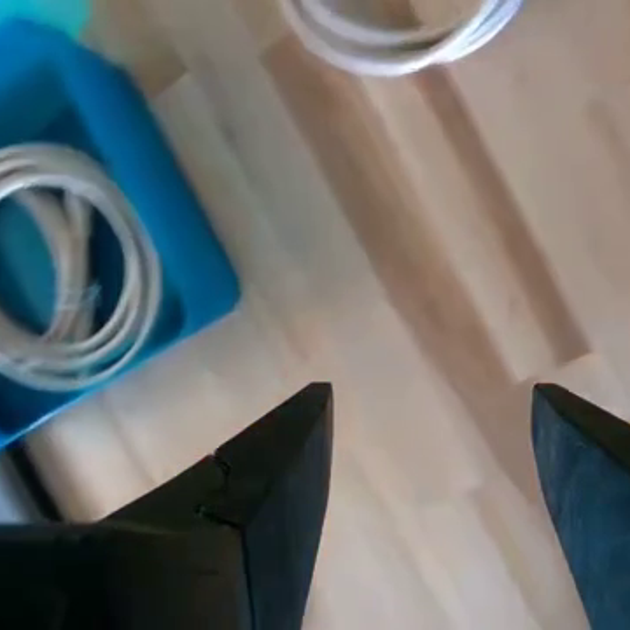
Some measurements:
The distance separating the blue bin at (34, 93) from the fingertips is 0.36 m.
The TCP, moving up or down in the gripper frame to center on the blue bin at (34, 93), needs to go 0.07 m up.
